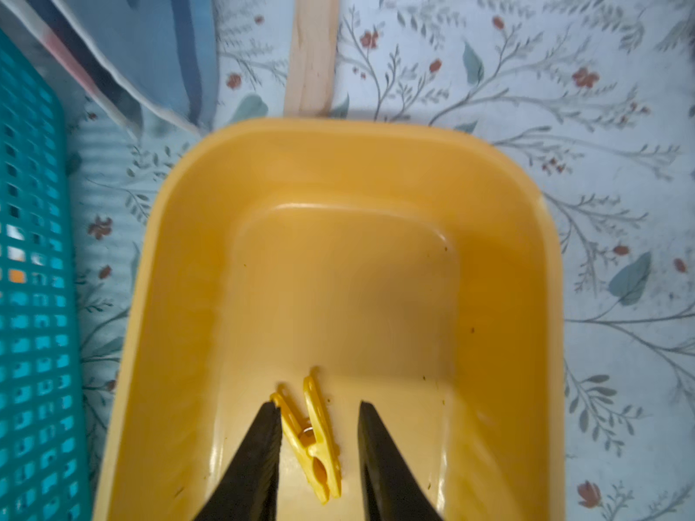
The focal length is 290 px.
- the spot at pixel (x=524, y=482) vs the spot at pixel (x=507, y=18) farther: the spot at pixel (x=507, y=18)
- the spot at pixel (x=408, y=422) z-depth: 6.7 inches
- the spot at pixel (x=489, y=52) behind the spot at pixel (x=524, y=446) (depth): 3.2 inches
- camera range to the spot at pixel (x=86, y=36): 4.2 inches
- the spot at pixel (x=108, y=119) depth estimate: 7.4 inches
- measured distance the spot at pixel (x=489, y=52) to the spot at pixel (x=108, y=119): 10.5 inches
